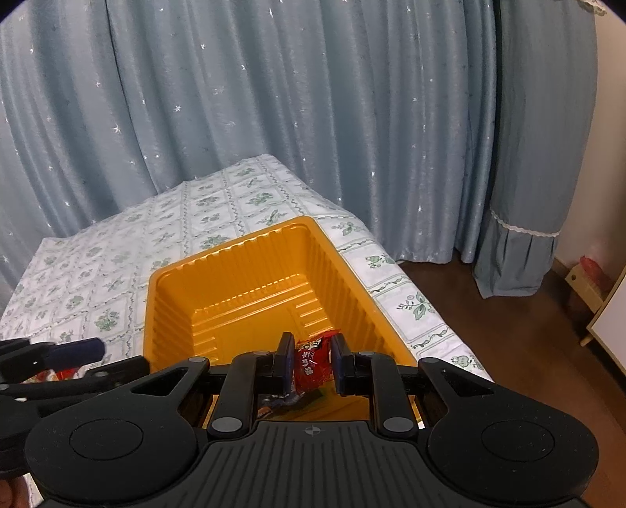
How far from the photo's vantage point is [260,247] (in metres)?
0.357

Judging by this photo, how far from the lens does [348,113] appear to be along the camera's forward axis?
2.663 ft

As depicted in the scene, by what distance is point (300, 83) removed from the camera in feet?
2.448

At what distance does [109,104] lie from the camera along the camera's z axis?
519 mm

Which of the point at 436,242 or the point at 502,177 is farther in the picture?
the point at 436,242

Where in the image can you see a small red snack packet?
(313, 356)

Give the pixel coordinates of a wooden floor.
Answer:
[520,331]

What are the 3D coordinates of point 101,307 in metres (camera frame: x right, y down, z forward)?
(-0.350, 0.062, 0.395)

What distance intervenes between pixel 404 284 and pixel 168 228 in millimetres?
462

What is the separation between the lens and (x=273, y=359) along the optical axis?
0.325 feet

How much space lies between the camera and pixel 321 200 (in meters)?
0.541

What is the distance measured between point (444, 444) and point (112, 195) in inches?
35.98

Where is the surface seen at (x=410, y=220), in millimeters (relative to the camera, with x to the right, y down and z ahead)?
(451, -226, 1273)

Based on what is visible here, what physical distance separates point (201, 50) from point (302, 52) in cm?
29.6

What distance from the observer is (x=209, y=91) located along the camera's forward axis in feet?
2.092

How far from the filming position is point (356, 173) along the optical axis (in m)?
0.942

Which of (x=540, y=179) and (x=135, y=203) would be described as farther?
(x=540, y=179)

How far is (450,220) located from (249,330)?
1.189 m

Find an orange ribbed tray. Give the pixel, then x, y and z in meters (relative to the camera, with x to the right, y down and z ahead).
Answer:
(239, 250), at (-0.088, -0.024, 0.350)

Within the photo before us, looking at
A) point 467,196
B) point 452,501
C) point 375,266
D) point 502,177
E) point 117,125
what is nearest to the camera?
point 452,501
